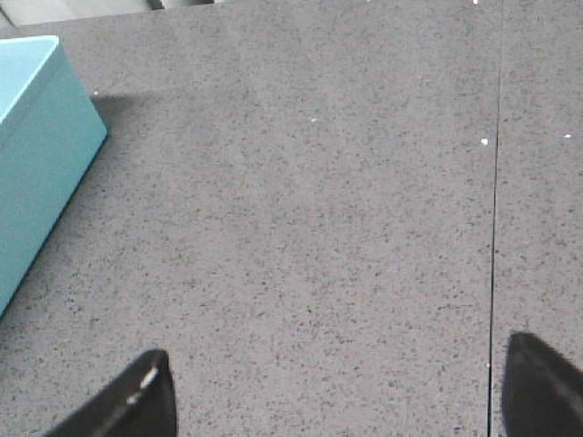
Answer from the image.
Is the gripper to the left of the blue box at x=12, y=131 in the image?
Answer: No.
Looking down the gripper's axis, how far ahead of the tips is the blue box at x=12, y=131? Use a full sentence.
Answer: Looking down the gripper's axis, the fingertips are behind the blue box at x=12, y=131 by 14.6 in.
